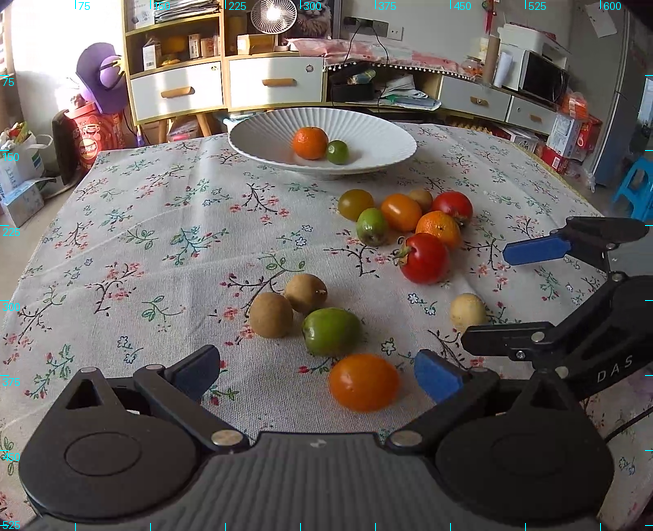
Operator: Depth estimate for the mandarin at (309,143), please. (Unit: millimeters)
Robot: around 311 millimetres
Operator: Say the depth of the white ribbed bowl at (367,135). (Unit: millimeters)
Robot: around 354 millimetres
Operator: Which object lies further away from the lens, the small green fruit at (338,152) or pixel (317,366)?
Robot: the small green fruit at (338,152)
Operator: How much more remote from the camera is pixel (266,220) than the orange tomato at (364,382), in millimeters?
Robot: around 122 millimetres
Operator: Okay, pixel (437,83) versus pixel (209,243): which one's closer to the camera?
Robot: pixel (209,243)
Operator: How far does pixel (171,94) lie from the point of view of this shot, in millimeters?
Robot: around 887 millimetres
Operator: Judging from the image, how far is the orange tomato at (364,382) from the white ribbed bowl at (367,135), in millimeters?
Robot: around 321 millimetres
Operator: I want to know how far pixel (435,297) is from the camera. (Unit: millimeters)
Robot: around 204 millimetres
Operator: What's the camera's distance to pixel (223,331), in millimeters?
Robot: around 179 millimetres
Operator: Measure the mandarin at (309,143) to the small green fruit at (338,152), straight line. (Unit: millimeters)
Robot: around 33 millimetres
